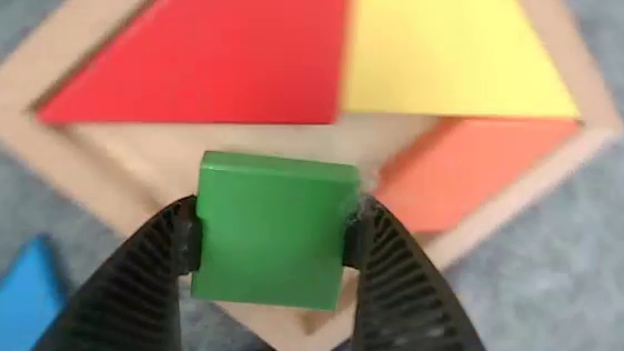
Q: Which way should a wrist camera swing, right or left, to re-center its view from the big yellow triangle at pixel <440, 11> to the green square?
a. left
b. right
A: a. left
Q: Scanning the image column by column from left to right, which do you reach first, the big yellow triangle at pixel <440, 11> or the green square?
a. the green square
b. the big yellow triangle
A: a. the green square
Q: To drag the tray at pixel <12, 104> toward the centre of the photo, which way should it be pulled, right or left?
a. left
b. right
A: b. right
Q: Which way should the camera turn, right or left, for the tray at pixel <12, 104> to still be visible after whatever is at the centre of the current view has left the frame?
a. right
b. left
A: b. left
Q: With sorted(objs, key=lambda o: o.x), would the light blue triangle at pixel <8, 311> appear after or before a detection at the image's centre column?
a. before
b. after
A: a. before
